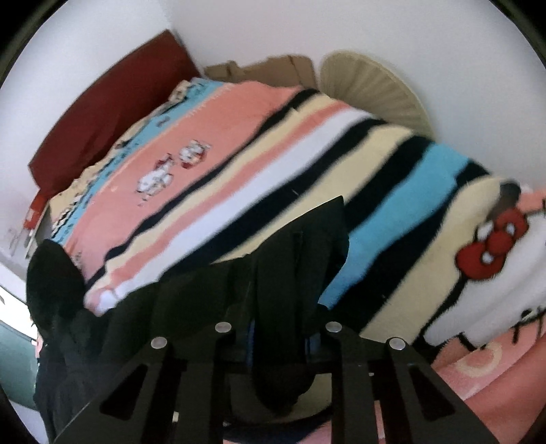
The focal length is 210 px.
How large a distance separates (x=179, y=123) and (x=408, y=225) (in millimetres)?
836

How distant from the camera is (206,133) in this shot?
501 millimetres

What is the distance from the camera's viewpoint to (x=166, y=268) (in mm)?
274

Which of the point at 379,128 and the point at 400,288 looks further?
the point at 379,128

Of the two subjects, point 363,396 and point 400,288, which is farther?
point 400,288

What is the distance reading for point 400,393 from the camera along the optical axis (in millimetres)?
42

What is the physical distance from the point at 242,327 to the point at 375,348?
0.181 ft

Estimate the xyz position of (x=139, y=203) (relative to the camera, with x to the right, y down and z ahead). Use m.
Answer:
(-0.349, -0.075, 0.444)

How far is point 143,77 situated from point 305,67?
121.4cm

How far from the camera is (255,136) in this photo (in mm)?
360

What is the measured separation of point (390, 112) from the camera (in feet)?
0.964

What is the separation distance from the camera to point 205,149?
0.448m

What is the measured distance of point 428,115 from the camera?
241 millimetres

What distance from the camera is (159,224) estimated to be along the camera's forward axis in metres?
0.352

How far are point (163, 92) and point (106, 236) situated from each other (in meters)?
1.143

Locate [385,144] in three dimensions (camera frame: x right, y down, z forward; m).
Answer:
(0.132, -0.109, 0.217)

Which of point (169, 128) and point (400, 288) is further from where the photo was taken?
point (169, 128)
